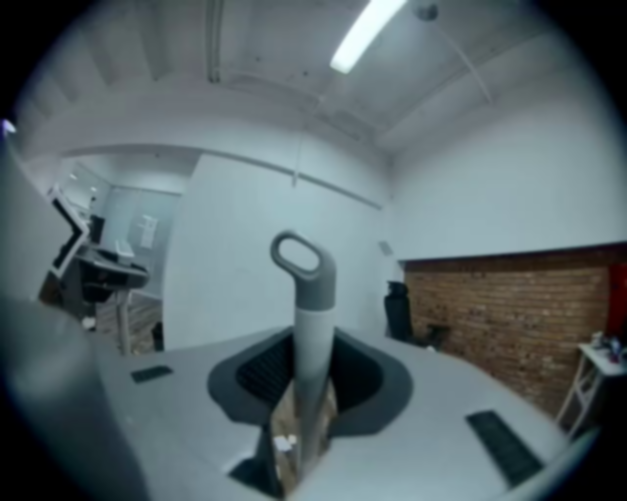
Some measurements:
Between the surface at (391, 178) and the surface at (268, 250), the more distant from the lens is the surface at (391, 178).
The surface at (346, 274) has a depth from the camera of 1.6 meters.
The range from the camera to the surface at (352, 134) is 1.7 meters.
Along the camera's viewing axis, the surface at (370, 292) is 1.7 meters out.
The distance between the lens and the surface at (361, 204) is 1.8 meters.
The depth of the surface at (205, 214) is 1.1 meters.
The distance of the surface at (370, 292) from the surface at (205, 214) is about 2.0 meters.
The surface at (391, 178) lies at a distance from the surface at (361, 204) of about 0.8 meters.
